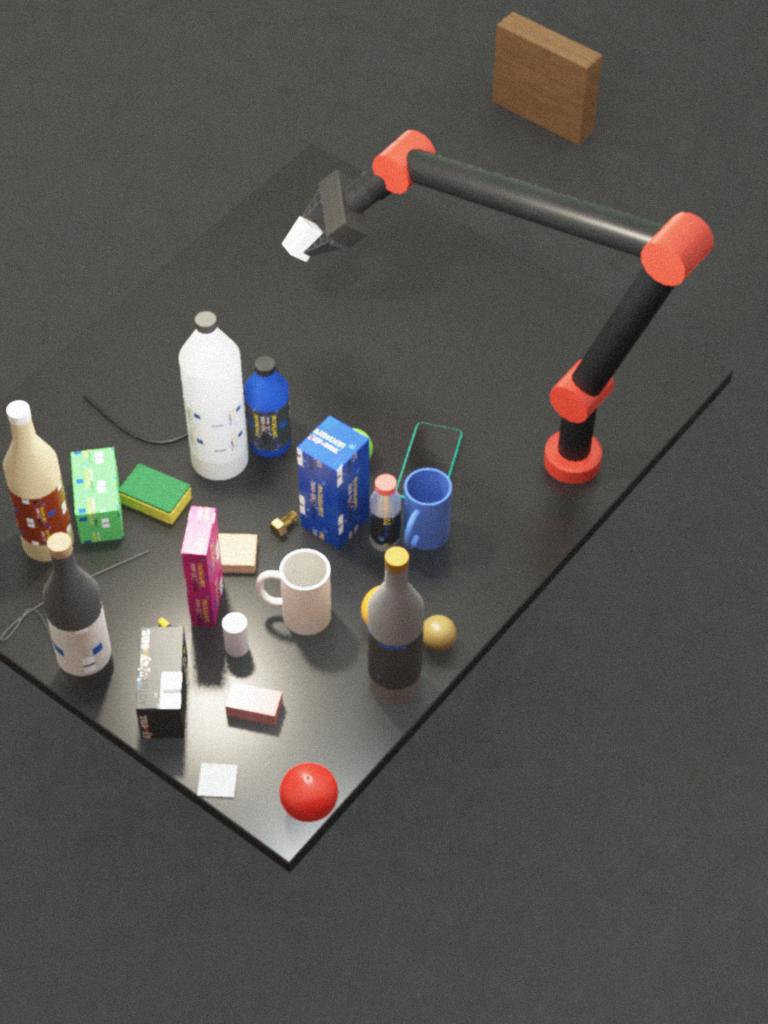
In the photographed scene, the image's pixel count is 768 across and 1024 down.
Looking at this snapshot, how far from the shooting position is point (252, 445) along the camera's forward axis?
2889 millimetres

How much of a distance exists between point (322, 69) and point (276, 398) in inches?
80.91

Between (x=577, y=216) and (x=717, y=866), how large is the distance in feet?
4.362

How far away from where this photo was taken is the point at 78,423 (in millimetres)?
2932

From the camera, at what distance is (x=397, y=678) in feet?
8.413

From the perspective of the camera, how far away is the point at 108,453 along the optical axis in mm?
2803

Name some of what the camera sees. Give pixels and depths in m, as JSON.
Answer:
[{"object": "sponge", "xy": [155, 493], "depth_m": 2.806}, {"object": "box", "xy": [334, 481], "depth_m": 2.660}]

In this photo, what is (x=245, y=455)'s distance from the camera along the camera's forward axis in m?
2.863

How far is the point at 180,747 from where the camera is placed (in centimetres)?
257.5

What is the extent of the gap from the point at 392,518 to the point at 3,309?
170.4cm

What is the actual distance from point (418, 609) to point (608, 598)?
124.3 cm

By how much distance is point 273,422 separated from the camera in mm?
2829

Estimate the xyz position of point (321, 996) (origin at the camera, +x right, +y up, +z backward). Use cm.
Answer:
(-10.6, -81.8, -315.1)

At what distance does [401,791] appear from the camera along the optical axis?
11.126ft

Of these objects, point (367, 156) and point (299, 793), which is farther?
point (367, 156)

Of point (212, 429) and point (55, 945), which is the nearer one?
point (212, 429)

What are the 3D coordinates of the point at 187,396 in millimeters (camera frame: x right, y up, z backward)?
(-288, 169, -2735)

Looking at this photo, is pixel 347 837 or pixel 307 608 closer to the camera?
pixel 307 608
